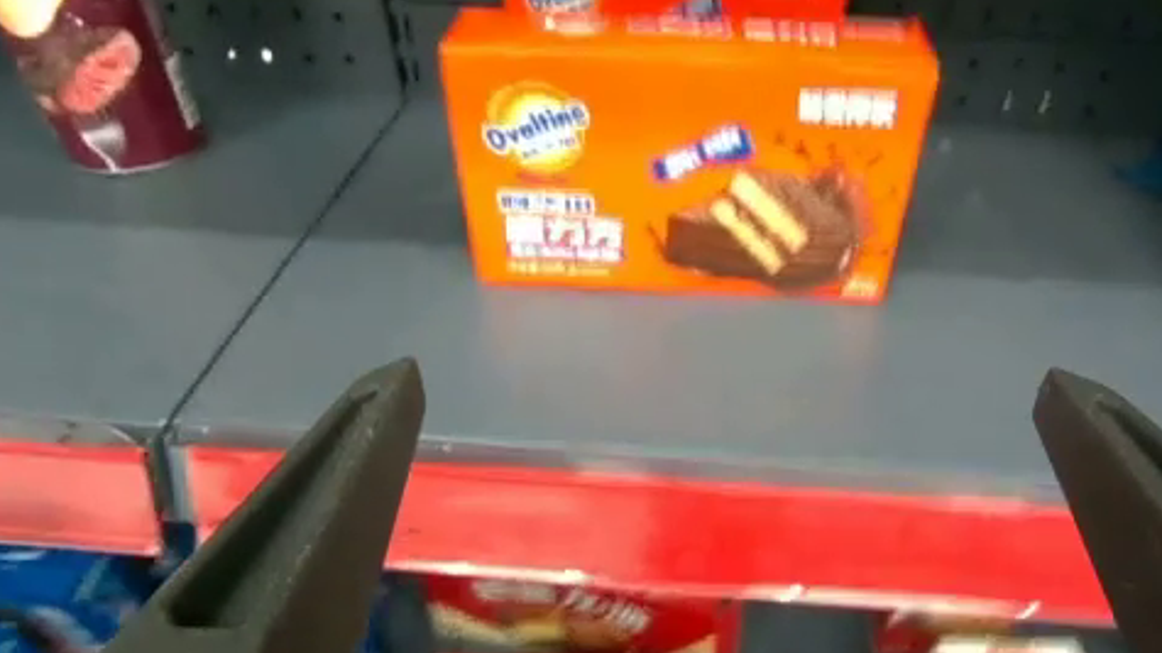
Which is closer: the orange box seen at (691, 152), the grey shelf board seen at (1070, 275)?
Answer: The closer one is the orange box.
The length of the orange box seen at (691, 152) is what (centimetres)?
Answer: I'd put the orange box seen at (691, 152) at 18 cm.
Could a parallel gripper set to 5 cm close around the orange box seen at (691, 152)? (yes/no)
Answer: No
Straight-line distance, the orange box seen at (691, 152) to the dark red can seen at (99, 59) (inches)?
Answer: Estimated: 11 in.
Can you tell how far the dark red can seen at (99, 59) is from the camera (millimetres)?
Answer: The depth is 372 mm.
